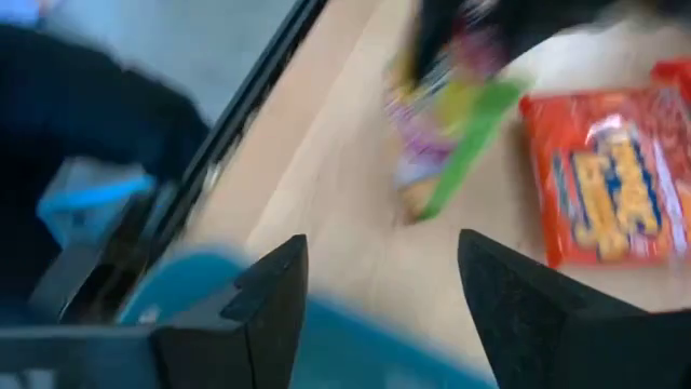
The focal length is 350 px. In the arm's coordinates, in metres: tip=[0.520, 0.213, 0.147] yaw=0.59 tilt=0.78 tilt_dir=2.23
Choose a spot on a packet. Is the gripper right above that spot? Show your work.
Packet: at (608, 135)
Spot straight below the gripper: (373, 307)
Offset right in the picture ≈ 0.169 m
Offset up in the picture ≈ 0.111 m
Picture right, in the arm's axes = (cos(yaw), sin(yaw)) = (cos(0.59), sin(0.59)) = (0.831, 0.556)
Picture up, in the arm's axes = (-sin(yaw), cos(yaw)) = (-0.556, 0.831)
Move = offset right · picture right + offset up · picture up = 0.169 · (0.831, 0.556) + 0.111 · (-0.556, 0.831) = (0.079, 0.186) m
Goal = tip + move = (0.520, 0.213) + (0.079, 0.186) = (0.599, 0.399) m
Length of the move = √(0.079² + 0.186²) = 0.202 m
Lined up (within 0.02 m)? 0.202 ≥ 0.02, so no
